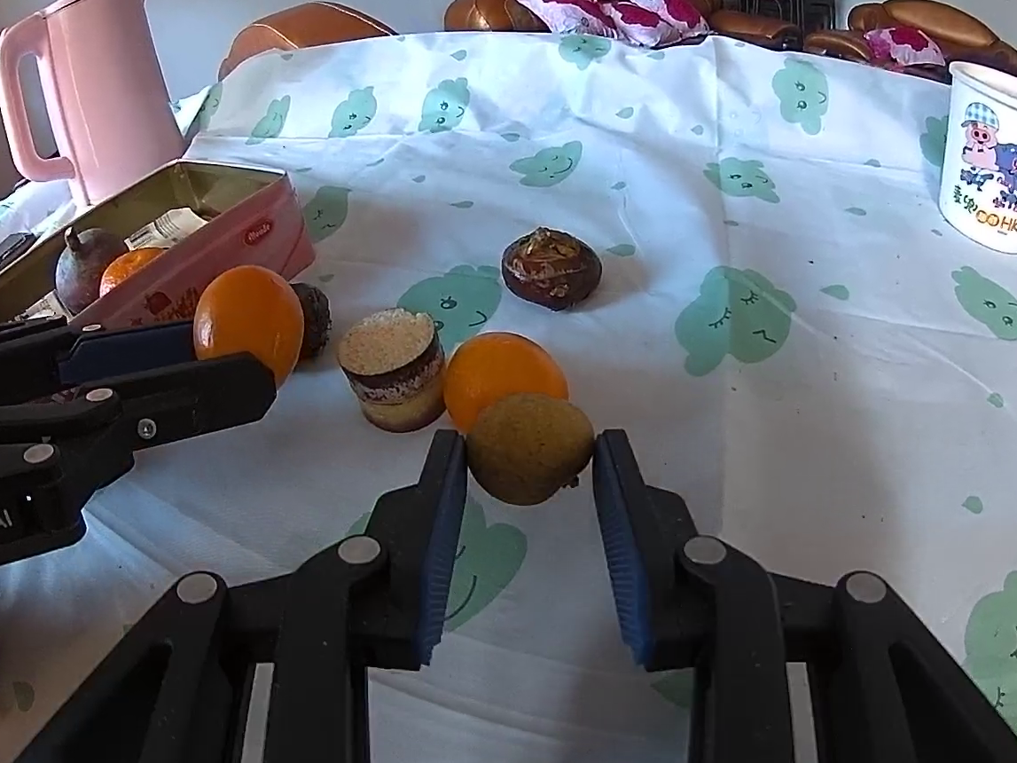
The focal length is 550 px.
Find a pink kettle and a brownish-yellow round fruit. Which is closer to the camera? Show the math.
Pink kettle: pixel (92, 44), depth ≈ 34.1 cm
Brownish-yellow round fruit: pixel (530, 445), depth ≈ 11.3 cm
Depths: 11.3 < 34.1
Answer: brownish-yellow round fruit
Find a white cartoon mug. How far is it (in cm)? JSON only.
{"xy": [979, 201], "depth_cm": 23.3}
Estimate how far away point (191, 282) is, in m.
0.206
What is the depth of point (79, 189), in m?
0.399
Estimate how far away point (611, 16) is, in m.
2.436
